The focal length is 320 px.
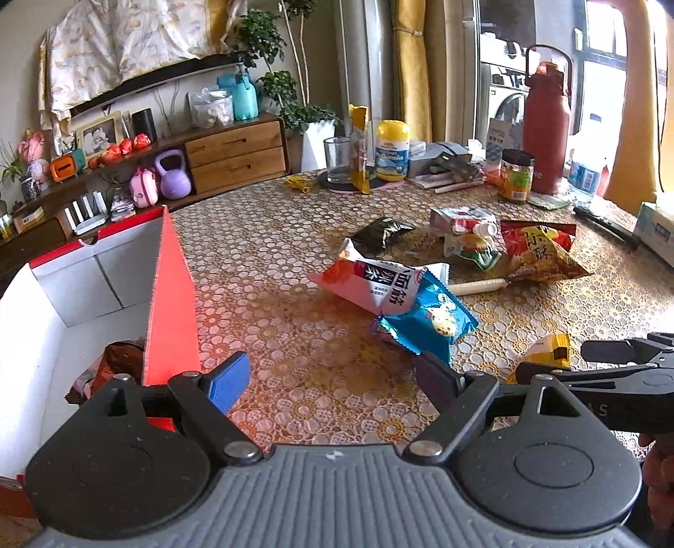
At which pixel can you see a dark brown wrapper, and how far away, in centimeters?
(114, 358), 19.6 centimeters

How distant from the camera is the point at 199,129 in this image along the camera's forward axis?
1.375m

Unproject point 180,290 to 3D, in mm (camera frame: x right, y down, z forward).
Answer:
(-130, 8, 245)

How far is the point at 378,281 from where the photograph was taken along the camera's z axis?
267mm

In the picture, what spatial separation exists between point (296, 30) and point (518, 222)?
5.183 feet

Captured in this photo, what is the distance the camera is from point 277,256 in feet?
1.217

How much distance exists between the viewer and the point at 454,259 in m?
0.338

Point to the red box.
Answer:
[171, 304]

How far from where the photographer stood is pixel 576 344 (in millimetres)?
224

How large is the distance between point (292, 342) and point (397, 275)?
106 mm

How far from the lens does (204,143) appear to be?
130.2cm

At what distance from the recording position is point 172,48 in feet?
3.558

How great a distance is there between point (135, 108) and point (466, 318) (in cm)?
186.8

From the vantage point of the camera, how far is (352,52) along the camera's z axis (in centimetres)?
128.0

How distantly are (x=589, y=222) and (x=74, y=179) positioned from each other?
195.5cm

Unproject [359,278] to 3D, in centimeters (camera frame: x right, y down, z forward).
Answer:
(2.2, -0.3, 26.6)

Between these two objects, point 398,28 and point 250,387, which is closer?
point 250,387

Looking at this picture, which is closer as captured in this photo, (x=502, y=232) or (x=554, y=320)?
(x=554, y=320)

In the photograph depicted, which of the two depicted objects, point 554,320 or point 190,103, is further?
point 190,103
